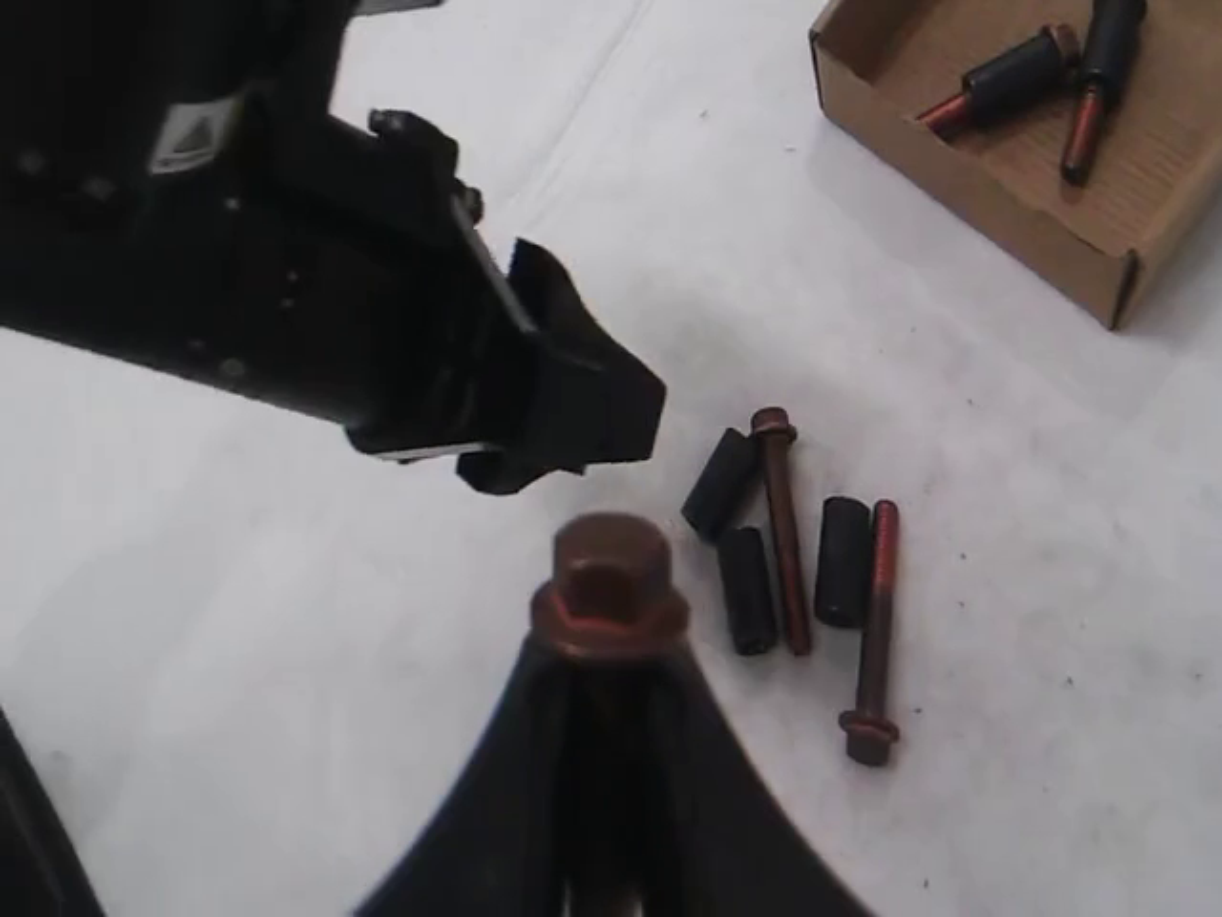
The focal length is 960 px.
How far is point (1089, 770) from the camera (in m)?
0.285
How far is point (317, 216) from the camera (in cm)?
20.9
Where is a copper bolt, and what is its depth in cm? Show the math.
Location: (608, 606)
Endpoints: (611, 514), (611, 660)
Apparent span = 660 − 514 = 146 px
Actual span ≈ 1.7 cm
Distance = focal length × actual span / apparent span = 960 × 1.7 / 146 = 11.2 cm
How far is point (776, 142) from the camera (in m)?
0.414
